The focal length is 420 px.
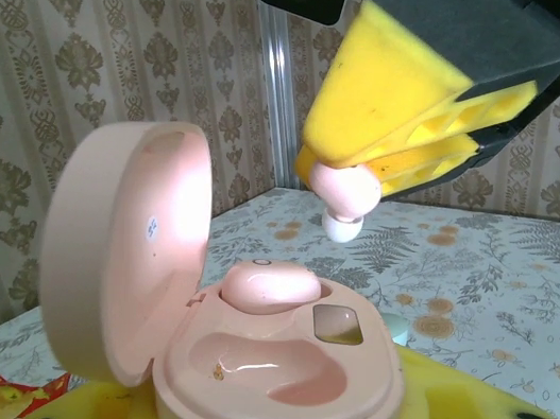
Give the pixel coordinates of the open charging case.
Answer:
(283, 398)

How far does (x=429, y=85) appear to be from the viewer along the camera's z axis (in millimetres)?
95

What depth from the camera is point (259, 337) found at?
0.068 metres

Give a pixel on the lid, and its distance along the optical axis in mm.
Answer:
[129, 249], 66 mm

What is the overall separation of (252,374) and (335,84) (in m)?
0.073

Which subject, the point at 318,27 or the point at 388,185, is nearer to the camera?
the point at 388,185

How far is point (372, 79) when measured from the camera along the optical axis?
0.329 ft

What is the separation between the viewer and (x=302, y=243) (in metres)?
0.645

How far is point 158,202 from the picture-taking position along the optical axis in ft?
0.257

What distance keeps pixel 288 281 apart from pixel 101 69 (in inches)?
23.76

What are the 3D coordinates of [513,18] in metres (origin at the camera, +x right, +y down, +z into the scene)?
(0.058, -0.047, 0.103)

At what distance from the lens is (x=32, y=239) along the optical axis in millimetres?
534

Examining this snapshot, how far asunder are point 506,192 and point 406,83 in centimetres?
71.9

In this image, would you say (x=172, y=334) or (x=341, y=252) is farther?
(x=341, y=252)

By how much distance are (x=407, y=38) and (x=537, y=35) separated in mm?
34

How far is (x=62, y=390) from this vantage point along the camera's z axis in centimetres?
35.6

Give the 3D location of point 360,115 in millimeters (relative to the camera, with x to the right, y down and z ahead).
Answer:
(20, -23, 103)

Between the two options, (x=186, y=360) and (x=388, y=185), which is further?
(x=388, y=185)

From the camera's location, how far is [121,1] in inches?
23.53
